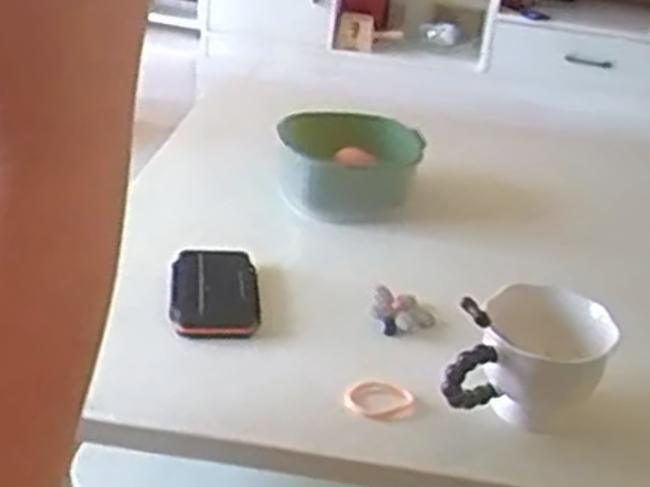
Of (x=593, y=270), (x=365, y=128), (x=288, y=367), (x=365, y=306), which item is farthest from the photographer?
(x=365, y=128)

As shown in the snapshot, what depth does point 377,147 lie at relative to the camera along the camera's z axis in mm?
1049

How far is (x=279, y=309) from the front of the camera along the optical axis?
0.83 m

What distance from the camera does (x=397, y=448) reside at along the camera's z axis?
2.263 ft

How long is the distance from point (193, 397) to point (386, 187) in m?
0.38

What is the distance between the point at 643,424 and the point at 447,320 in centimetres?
20.3

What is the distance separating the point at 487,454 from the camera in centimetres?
69.3

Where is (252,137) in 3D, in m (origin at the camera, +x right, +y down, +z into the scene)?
(-0.081, -0.119, 1.032)

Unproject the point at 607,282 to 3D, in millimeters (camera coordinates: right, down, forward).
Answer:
(290, 40, 918)

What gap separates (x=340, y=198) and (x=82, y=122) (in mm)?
792

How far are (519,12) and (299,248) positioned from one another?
5.370ft

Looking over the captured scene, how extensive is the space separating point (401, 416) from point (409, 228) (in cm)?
31.3

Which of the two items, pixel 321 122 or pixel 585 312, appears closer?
pixel 585 312

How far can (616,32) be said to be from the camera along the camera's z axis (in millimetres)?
2496

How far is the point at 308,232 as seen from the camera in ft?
3.19

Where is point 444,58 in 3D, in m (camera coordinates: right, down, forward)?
(0.341, -0.531, 2.576)

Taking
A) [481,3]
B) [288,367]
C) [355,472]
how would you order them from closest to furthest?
1. [355,472]
2. [288,367]
3. [481,3]

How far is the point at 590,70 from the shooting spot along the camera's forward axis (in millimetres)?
2458

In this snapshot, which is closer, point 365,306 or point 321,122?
point 365,306

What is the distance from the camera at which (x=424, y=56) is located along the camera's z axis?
2.58 metres

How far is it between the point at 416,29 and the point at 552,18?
1.395 ft

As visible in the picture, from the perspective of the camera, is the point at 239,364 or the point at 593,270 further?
the point at 593,270

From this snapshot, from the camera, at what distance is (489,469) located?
672mm
